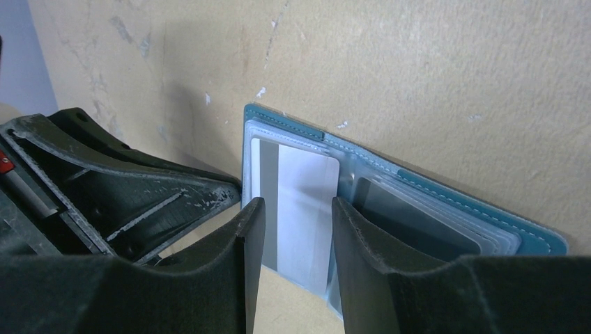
Hand placement for shoving the dark card at (418, 223) away from the gripper: right or left side of it, from the camera's view?
left
Is it untrue that the pale credit card at (306, 202) is not left of the dark card at (418, 223)?
yes
Hooking the teal cover at (540, 240) and towing it rightward across the picture would take it which way, away from the centre or toward the centre?
away from the centre
Hooking the teal cover at (540, 240) and towing it leftward across the picture would take it which way, toward the centre or away from the centre?
toward the centre
